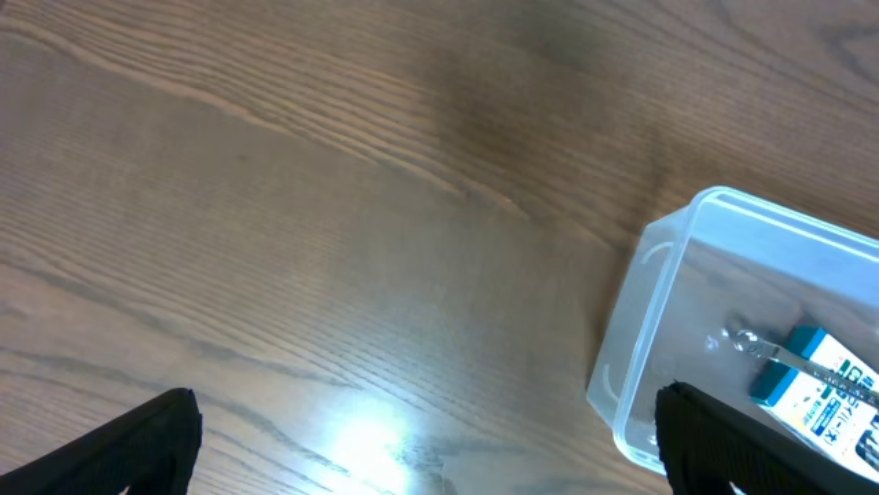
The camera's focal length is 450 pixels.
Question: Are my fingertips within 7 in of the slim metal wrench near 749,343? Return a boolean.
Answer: False

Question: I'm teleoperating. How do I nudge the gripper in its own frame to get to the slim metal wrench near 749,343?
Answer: Right by 10.2 in, then down by 6.5 in, then forward by 9.0 in

